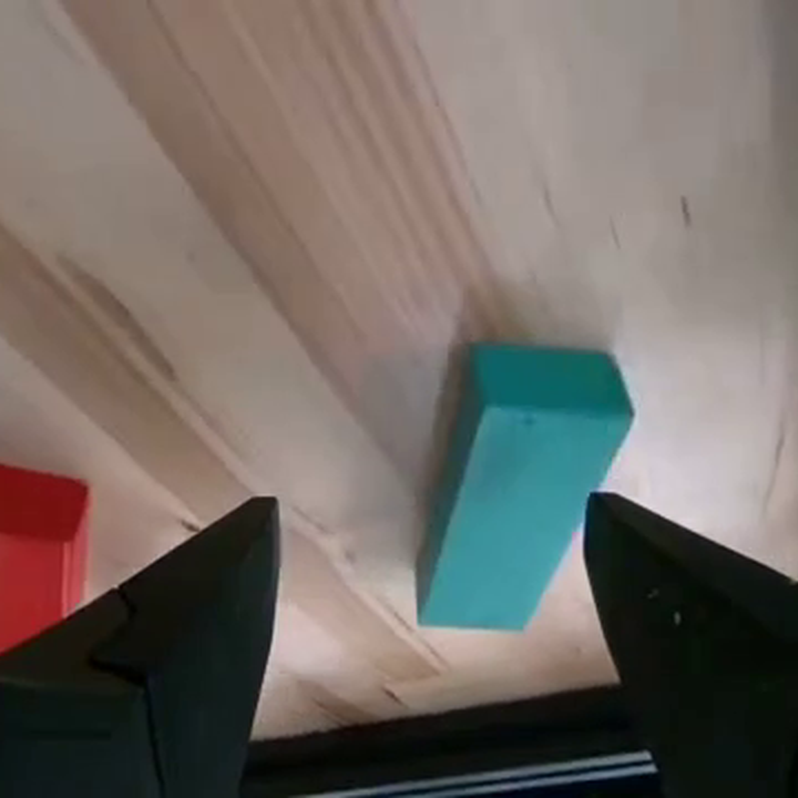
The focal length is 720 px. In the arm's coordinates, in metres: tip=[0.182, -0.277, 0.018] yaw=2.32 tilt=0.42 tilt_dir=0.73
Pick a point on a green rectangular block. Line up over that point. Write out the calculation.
Green rectangular block: pixel (522, 482)
Where the gripper would land: (434, 406)
Gap right in the image: about 0.015 m
Gap up in the image: about -0.004 m
Image right, in the arm's axes = (cos(yaw), sin(yaw)) = (cos(2.32), sin(2.32)) = (-0.681, 0.732)
Image up, in the arm's axes = (-sin(yaw), cos(yaw)) = (-0.732, -0.681)
Move = gap right * image right + gap up * image up = 0.015 * (-0.681, 0.732) + (-0.004) * (-0.732, -0.681) = (-0.007, 0.014) m
Target = tip + move = (0.182, -0.277) + (-0.007, 0.014) = (0.175, -0.263) m
Distance to move = sqrt((-0.007)^2 + 0.014^2) = 0.016 m
Already lined up (within 0.02 m)? 0.016 < 0.02, so yes
